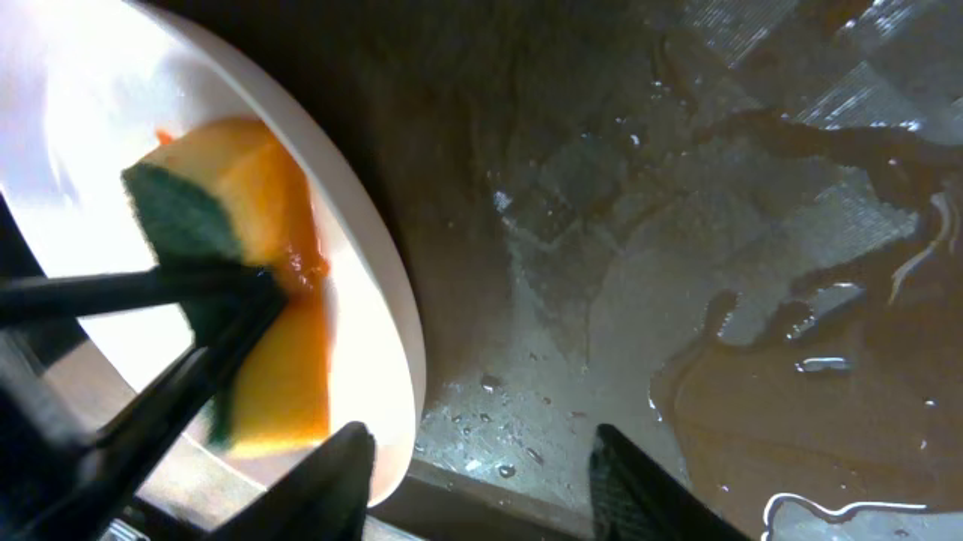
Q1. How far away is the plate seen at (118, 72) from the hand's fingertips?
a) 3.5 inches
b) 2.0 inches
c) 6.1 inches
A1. c

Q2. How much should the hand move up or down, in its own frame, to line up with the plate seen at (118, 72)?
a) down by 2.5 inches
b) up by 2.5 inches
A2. b

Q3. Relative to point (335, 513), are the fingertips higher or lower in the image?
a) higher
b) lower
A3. a

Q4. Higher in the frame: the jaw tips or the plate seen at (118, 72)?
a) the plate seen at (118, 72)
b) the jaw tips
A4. a

